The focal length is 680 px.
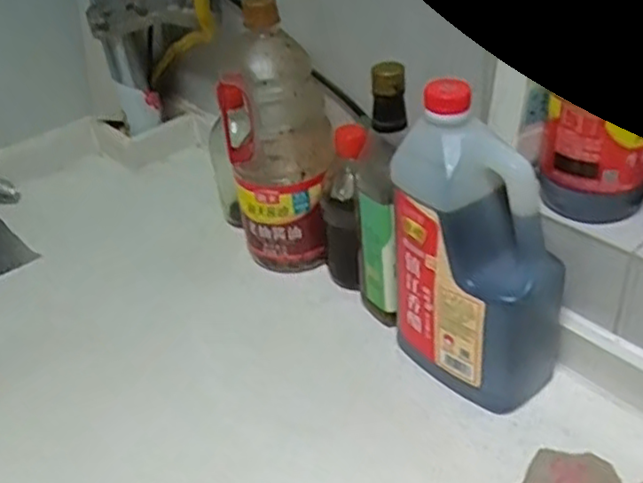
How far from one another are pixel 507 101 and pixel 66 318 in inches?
23.31

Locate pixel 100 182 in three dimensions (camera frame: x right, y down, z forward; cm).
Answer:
(-32.6, -8.7, 100.1)

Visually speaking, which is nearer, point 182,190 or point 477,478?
point 477,478

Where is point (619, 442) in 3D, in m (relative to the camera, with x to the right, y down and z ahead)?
(0.241, 0.162, 0.559)

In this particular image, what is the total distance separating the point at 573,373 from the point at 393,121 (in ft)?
0.899

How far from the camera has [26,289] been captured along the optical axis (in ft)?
2.762

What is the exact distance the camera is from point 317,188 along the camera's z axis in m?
0.718

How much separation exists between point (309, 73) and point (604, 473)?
0.448 metres

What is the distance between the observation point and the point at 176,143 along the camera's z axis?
1.130 metres

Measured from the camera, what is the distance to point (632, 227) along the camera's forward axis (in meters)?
0.560

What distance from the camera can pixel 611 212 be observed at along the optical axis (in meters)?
0.581

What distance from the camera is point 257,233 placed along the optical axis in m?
0.748

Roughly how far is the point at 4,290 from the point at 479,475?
61.2 centimetres

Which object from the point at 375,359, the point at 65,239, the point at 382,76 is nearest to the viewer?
the point at 382,76

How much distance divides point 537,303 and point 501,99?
0.175 m

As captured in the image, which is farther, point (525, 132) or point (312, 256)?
point (312, 256)

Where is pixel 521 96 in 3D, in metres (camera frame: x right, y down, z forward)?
(0.168, -0.122, 0.576)

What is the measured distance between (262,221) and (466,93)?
11.42 inches

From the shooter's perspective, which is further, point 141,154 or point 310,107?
point 141,154

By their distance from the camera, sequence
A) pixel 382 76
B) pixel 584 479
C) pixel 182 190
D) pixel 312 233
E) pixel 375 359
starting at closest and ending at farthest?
pixel 584 479 → pixel 382 76 → pixel 375 359 → pixel 312 233 → pixel 182 190

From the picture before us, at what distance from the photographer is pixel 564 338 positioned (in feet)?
2.022

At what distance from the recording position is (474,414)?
59.4 centimetres

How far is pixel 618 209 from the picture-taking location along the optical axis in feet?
1.893
